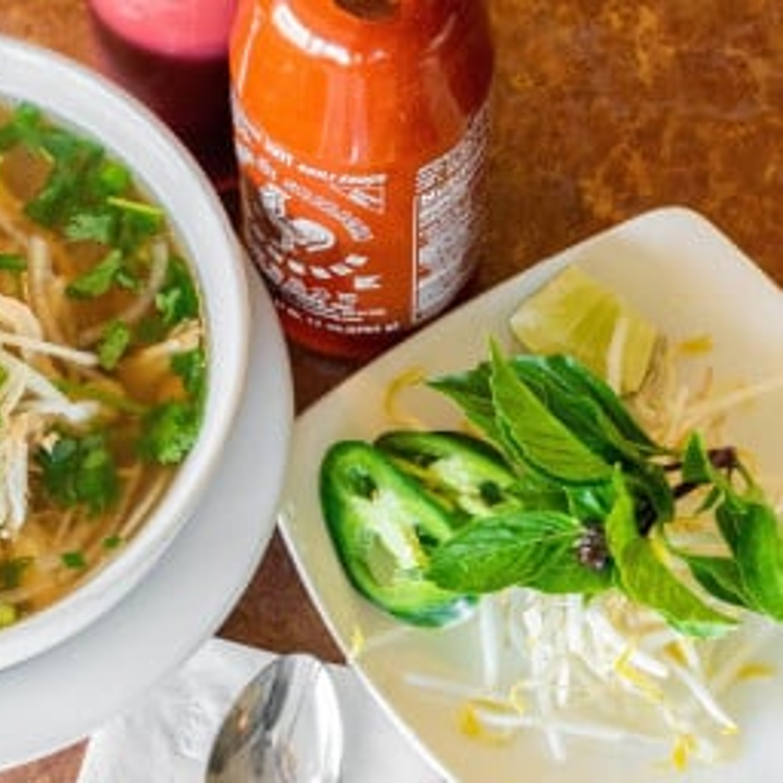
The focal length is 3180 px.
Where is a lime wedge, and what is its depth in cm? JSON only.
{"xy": [588, 328], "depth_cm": 93.5}
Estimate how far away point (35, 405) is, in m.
0.900
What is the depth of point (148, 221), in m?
0.931
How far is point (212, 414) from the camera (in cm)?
88.1
